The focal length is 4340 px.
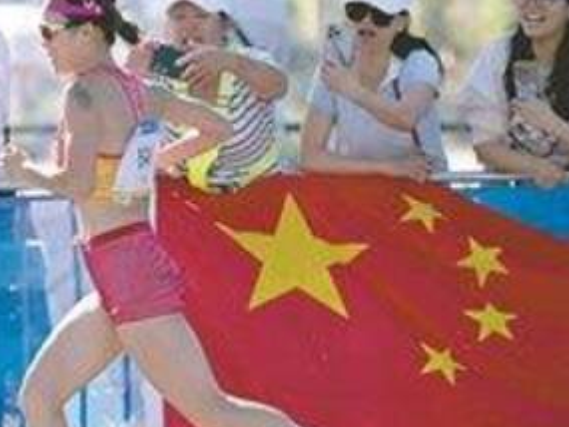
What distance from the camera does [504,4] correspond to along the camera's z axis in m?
22.3

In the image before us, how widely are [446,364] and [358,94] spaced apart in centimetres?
94

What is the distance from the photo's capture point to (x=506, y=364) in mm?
13935

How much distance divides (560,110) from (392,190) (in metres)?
0.80

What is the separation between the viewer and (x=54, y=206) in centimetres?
1422

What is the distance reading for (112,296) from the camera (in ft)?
42.9

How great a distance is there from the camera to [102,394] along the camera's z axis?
14.2 meters

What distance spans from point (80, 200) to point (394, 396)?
1.41 metres

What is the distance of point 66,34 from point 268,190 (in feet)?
3.51

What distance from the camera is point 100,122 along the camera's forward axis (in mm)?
13088

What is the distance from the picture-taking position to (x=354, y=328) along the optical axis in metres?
13.9

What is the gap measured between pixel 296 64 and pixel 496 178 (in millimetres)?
8574

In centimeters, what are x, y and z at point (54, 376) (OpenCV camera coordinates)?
(-70, 50, 1320)

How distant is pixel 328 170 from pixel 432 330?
61 cm

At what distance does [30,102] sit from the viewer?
2653 centimetres

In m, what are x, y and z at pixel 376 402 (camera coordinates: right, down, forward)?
(0.29, 0.60, 13.89)

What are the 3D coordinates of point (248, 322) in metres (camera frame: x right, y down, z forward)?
(-0.11, 0.35, 13.88)

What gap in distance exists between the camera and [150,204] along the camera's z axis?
44.9ft
